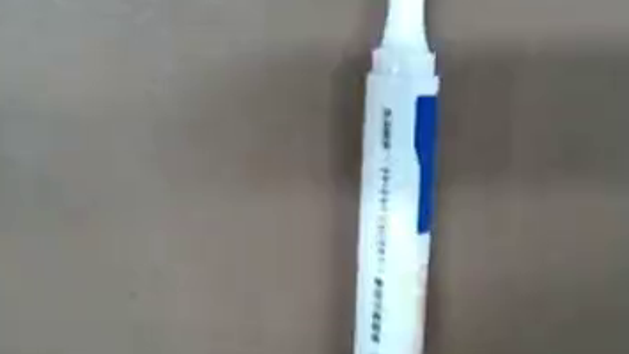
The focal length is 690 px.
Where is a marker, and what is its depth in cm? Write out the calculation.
Pixel: (399, 133)
Endpoints: (359, 255), (428, 259)
Size in the image = √((428 - 359)² + (259 - 255)²) = 69 px
Physical size ≈ 1.4 cm
Distance from the camera = focal length × physical size / size in the image = 690 × 1.4 / 69 = 14.0 cm
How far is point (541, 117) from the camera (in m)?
0.146
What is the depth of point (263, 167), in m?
0.147
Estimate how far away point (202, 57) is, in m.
0.143
